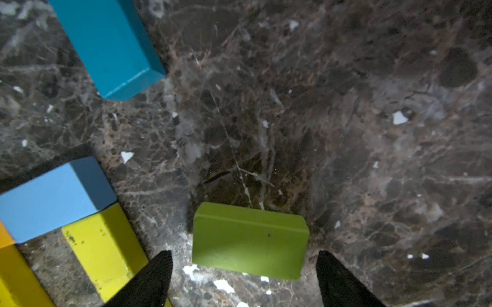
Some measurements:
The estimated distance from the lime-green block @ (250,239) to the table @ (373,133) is 8.2 cm.
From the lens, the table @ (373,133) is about 9.0 cm away.
